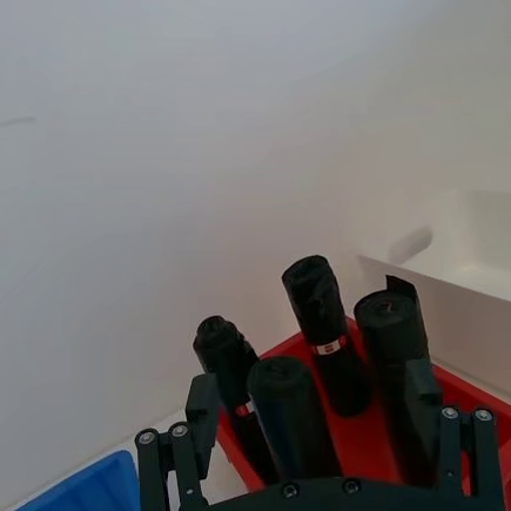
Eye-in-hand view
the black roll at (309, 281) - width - 3.6 centimeters.
